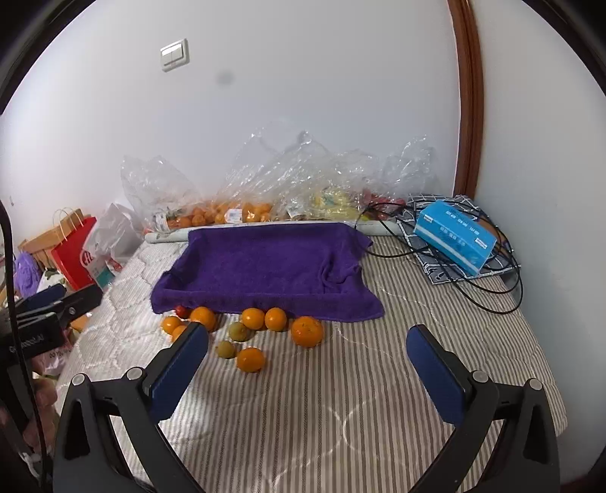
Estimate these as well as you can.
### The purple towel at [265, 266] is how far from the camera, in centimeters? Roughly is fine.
44 cm

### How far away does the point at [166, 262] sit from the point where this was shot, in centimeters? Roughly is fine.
49 cm

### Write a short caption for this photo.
A gripper faces a covered surface with a cloth, scattered fruit, plastic bags and a coiled cable.

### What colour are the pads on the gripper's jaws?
The pads on the gripper's jaws are dark blue.

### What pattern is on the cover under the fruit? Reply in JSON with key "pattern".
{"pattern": "stripes"}

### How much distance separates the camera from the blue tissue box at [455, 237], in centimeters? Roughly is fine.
35 cm

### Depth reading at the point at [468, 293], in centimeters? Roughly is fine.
34 cm

